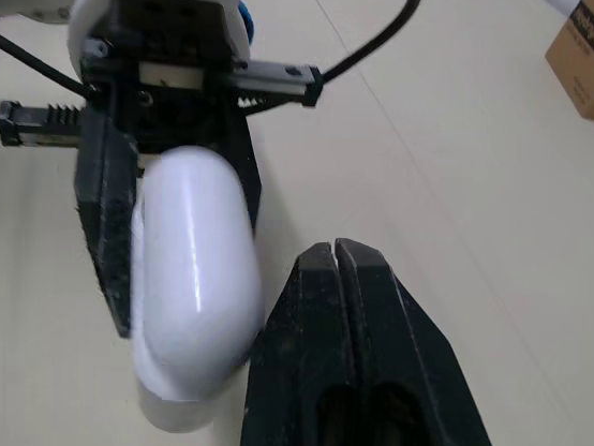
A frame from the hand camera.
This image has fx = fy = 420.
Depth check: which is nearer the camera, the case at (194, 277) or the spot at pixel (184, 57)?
The case at (194, 277) is nearer the lens.
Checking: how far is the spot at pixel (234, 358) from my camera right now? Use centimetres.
I'd say 7.1 centimetres.
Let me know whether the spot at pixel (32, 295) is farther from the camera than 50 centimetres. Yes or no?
No.
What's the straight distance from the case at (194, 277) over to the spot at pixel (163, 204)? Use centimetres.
They're about 1.9 centimetres apart.
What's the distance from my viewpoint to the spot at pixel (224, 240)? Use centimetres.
Close to 7.8 centimetres.
